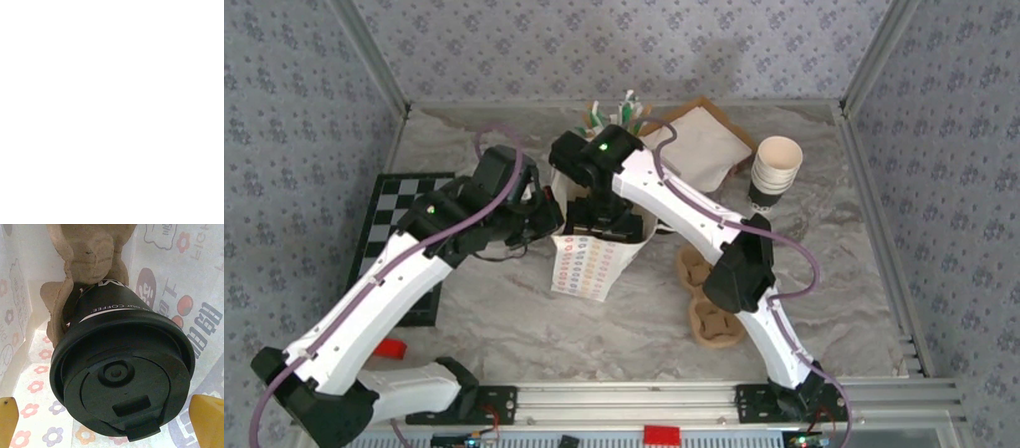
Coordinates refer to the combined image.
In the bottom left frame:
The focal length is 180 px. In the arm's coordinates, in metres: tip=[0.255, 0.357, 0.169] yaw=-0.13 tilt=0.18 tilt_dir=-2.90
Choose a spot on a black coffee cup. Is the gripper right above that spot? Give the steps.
Black coffee cup: pixel (120, 364)
Spot straight below the gripper: (106, 393)
Error right in the image ≈ 0.007 m
Error up in the image ≈ 0.019 m
Image right, in the arm's axes = (cos(yaw), sin(yaw)) = (cos(-0.13), sin(-0.13)) = (0.992, -0.130)
Image up, in the arm's axes = (-sin(yaw), cos(yaw)) = (0.130, 0.992)
Move = error right × image right + error up × image up = 0.007 × (0.992, -0.130) + 0.019 × (0.130, 0.992) = (0.009, 0.018) m
New position = tip + move = (0.255, 0.357) + (0.009, 0.018) = (0.264, 0.375) m
Distance to move = √(0.009² + 0.018²) = 0.02012 m
Lined up (within 0.02 m)? 0.02012 ≥ 0.02, so no
